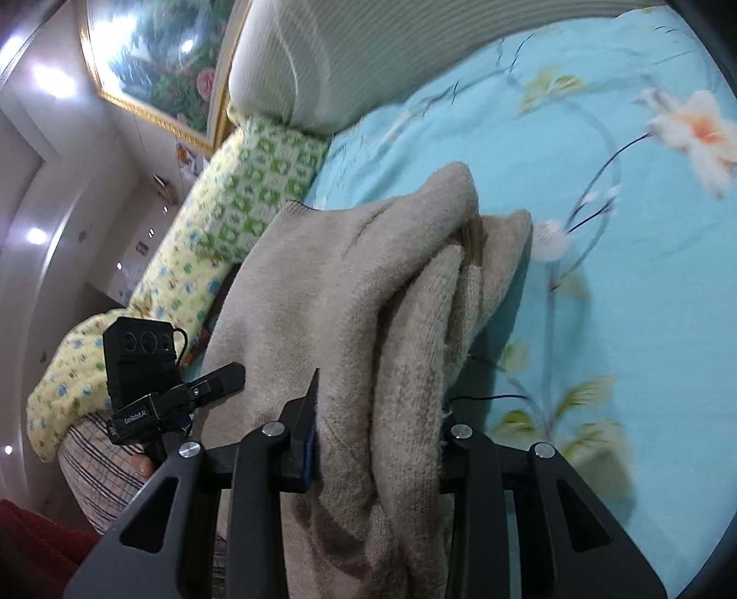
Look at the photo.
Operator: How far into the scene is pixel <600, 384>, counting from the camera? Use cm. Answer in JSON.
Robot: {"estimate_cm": 9.6}
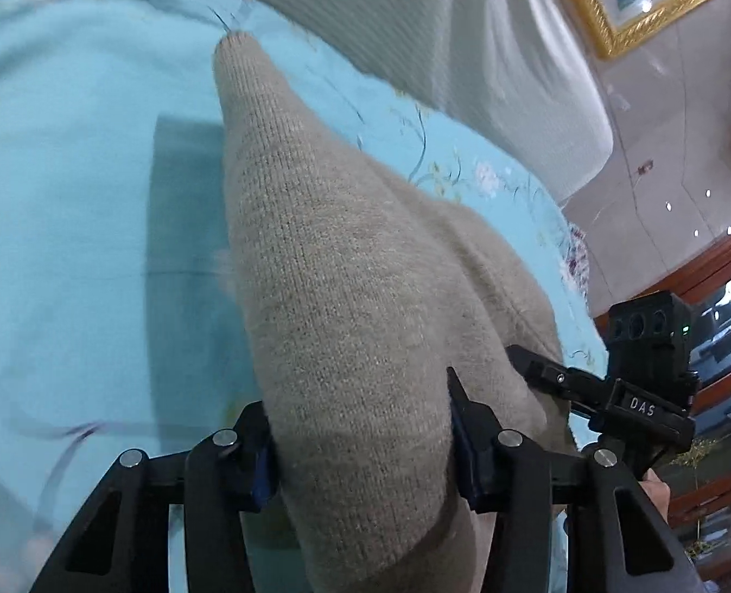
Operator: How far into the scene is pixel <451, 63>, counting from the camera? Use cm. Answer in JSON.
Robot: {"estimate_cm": 36.5}
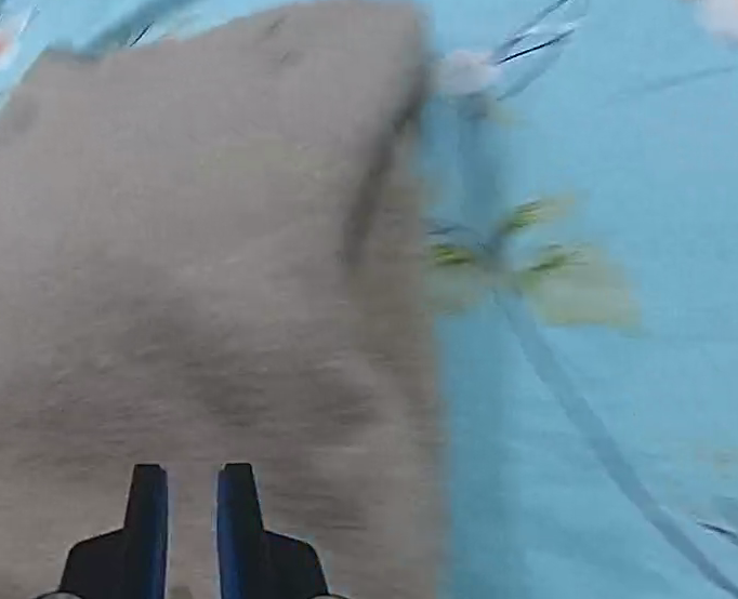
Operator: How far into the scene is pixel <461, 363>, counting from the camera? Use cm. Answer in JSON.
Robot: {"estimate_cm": 20.2}
